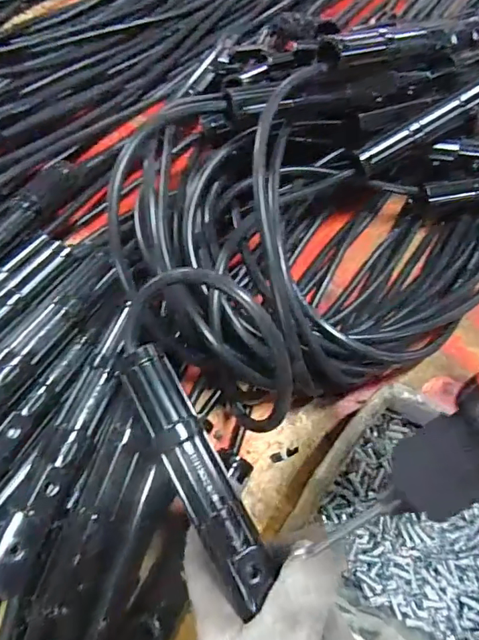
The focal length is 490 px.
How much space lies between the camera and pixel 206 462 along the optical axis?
0.956ft

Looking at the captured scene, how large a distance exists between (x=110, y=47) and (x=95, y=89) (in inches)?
4.48

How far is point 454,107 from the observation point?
42.0cm

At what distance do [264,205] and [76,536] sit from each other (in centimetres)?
23.4

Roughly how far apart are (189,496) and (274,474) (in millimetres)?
125

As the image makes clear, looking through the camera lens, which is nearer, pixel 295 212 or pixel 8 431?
pixel 8 431

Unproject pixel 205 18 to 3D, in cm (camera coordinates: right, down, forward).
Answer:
(-4.6, -40.7, 62.7)

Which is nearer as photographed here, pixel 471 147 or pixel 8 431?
pixel 8 431

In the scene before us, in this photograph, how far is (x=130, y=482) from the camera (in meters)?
0.325

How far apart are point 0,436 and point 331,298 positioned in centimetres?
29.6

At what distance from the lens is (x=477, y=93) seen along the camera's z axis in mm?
419

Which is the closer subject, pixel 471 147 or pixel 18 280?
pixel 18 280

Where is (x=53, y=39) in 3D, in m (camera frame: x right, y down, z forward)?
(-0.242, -0.364, 0.604)

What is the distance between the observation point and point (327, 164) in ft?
1.466

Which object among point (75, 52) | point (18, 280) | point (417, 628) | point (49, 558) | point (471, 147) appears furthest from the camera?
point (75, 52)

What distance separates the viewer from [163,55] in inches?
23.22

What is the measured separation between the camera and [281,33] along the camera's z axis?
585 mm

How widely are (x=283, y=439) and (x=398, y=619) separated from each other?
0.139 meters

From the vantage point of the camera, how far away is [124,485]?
1.054ft

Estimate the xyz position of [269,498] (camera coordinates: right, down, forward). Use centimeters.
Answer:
(2.3, 13.6, 38.7)

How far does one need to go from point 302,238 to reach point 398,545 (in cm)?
27.4

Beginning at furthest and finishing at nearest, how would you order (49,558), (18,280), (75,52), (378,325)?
(75,52)
(378,325)
(18,280)
(49,558)

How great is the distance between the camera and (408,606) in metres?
0.329
